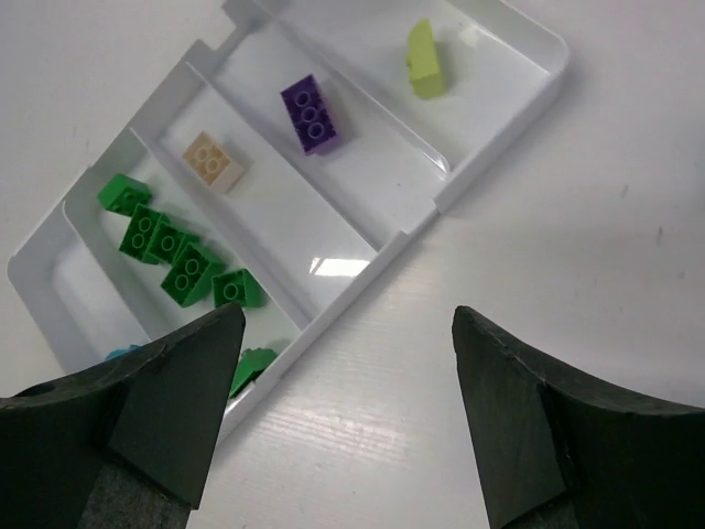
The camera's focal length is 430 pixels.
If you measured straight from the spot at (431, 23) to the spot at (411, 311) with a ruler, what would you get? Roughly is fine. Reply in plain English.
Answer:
approx 237 millimeters
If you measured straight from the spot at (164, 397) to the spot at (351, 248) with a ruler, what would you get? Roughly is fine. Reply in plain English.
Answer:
approx 259 millimeters
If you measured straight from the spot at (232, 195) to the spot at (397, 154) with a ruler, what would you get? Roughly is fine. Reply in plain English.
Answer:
approx 152 millimeters
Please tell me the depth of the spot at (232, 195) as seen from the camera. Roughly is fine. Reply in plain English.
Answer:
388 millimeters or so.
